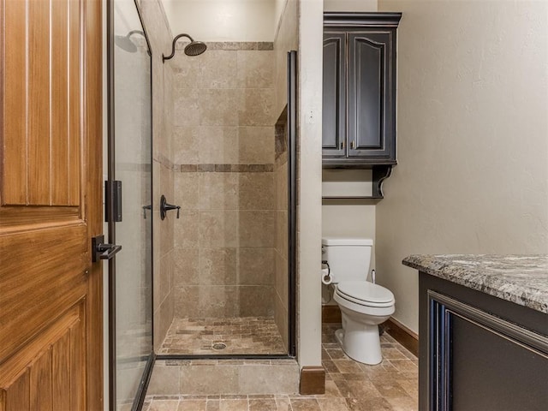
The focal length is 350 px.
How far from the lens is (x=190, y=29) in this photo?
2844 millimetres

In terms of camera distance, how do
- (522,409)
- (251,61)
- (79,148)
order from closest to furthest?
(522,409) < (79,148) < (251,61)

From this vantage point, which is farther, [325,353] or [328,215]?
[328,215]

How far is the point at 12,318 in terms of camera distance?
569 mm

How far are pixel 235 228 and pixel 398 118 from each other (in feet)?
5.10

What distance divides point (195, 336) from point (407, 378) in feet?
4.54

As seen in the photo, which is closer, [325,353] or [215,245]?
[325,353]

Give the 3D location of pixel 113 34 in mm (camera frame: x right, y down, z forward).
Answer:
(-524, -557, 1135)

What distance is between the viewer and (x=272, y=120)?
2861 mm

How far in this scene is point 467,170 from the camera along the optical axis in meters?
1.93

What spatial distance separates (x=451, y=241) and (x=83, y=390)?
6.41ft

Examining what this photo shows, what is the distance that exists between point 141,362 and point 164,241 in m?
0.88

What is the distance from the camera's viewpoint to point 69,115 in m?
0.80

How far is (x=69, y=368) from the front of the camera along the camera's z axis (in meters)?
0.80

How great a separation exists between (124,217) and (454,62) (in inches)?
77.7

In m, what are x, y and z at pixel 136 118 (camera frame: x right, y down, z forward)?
(-0.61, -0.39, 1.54)

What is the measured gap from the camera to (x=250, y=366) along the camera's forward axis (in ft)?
6.21

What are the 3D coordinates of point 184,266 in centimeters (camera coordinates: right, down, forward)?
(-73, 50, 285)

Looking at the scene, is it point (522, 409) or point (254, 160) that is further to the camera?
point (254, 160)

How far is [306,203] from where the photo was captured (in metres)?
1.89

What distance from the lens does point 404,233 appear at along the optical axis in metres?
2.57

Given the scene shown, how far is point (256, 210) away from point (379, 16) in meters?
1.77

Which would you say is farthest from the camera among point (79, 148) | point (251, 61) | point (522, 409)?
point (251, 61)
